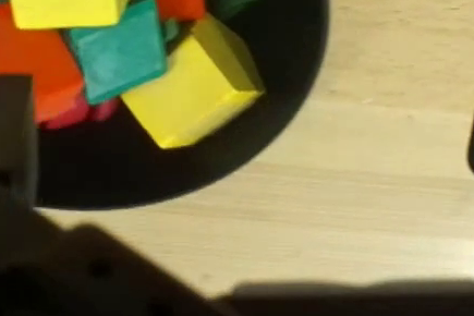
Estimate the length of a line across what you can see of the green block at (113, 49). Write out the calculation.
Physical size: about 3.0 cm
Edges: (80, 66), (161, 27)
Size in pixels = sqrt((161 - 80)^2 + (66 - 27)^2) = 90 px
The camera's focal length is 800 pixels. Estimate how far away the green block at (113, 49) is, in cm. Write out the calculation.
Depth = focal length * physical size / size in pixels = 800 * 3.0 / 90 = 26.7 cm
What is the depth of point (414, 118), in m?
0.375
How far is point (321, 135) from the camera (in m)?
0.384
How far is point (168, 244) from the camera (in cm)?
43.6
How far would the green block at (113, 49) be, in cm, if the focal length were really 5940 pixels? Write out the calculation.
Depth = focal length * physical size / size in pixels = 5940 * 3.0 / 90 = 198.0 cm
